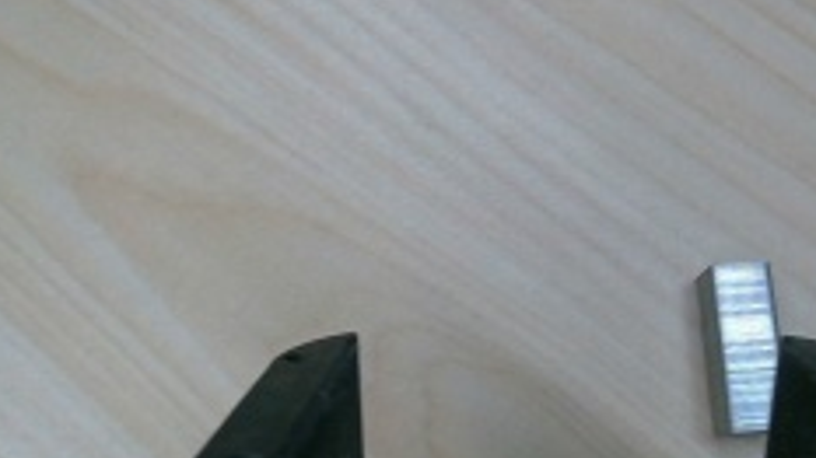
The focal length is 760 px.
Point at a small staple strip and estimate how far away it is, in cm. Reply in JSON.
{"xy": [737, 347], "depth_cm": 15.1}
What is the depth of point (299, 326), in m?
0.158
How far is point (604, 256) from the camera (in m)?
0.163
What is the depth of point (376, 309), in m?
0.160
